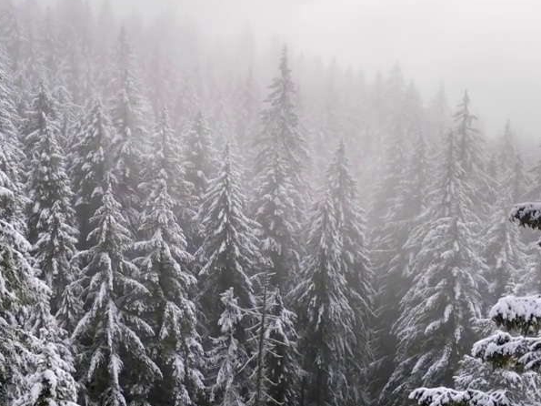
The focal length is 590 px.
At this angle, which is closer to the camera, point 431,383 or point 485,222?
point 431,383

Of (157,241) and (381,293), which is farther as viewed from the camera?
(381,293)

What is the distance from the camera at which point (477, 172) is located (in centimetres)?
3835

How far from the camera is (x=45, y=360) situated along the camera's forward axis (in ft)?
37.8

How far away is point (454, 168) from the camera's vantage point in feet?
100

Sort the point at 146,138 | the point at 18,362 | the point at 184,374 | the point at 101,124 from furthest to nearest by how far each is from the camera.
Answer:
the point at 146,138, the point at 101,124, the point at 184,374, the point at 18,362

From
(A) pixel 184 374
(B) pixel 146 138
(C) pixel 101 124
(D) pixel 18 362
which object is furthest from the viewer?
(B) pixel 146 138

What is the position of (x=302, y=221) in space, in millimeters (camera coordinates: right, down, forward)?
(1623, 1072, 32760)

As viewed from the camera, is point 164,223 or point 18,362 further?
point 164,223

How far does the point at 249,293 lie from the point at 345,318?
469 centimetres

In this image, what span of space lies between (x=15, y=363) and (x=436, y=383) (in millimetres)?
16801

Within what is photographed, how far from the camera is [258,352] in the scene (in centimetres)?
2160

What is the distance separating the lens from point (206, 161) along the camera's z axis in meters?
34.3

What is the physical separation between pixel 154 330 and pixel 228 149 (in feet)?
31.2

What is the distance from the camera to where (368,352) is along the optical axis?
104ft

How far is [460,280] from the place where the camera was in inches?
1013

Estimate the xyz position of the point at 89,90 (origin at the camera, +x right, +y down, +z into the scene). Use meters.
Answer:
(-19.90, -12.24, 63.22)

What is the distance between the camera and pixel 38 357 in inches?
482

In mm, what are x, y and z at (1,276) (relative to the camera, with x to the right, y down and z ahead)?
(-6411, 1731, 13219)

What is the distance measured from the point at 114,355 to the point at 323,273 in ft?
35.6

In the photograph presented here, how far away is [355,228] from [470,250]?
6685 millimetres

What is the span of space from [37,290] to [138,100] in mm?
21475

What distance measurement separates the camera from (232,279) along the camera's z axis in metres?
27.9
